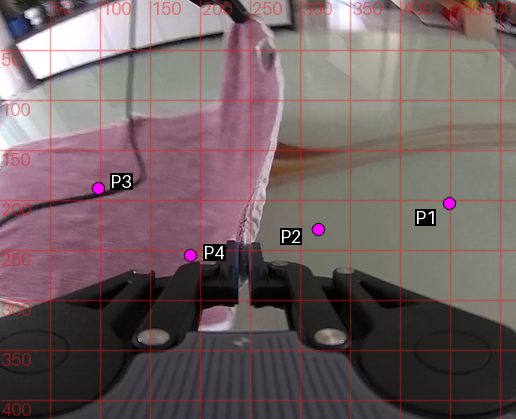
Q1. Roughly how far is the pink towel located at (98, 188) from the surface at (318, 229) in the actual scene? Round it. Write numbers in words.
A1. Thirty-two centimetres

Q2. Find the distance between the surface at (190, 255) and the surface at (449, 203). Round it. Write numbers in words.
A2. Thirty-three centimetres

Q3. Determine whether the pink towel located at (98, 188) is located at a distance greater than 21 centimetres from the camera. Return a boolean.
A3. True

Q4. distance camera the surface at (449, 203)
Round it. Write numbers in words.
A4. Thirty-four centimetres

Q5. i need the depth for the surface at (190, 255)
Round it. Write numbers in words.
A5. Thirty-three centimetres

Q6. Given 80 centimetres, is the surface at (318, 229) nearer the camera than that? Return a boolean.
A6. True

